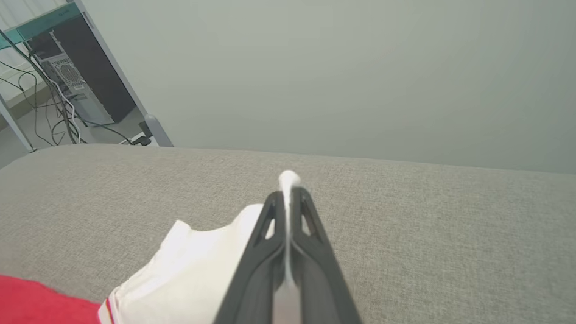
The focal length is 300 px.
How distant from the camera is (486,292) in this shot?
15.9cm

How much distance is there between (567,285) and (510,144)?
15.32 inches

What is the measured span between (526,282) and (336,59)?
415 millimetres

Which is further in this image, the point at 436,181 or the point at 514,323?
the point at 436,181

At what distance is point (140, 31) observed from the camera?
569mm

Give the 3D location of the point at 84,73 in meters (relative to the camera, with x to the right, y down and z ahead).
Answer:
(-0.732, -0.316, 1.068)

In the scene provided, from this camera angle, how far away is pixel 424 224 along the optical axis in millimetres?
210

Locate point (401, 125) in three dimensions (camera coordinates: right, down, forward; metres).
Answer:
(0.198, -0.064, 0.527)

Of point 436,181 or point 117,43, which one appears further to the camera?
point 117,43

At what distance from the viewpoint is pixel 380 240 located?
0.206 metres

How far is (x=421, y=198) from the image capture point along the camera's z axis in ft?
0.761

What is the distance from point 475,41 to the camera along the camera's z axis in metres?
0.405

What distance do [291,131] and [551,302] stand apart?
1.661 feet

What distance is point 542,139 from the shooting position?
447mm

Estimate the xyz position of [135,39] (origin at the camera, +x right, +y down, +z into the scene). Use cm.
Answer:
(-29.6, -23.7, 58.3)

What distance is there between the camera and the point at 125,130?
4.516 ft

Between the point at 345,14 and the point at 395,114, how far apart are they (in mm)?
183

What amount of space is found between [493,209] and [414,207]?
0.168 feet

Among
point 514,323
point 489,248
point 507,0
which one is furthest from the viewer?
point 507,0

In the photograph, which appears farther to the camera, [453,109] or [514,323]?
[453,109]

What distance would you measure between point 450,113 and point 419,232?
346mm

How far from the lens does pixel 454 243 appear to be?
0.626 ft

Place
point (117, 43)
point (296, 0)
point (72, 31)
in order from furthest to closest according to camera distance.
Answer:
point (72, 31) > point (117, 43) > point (296, 0)
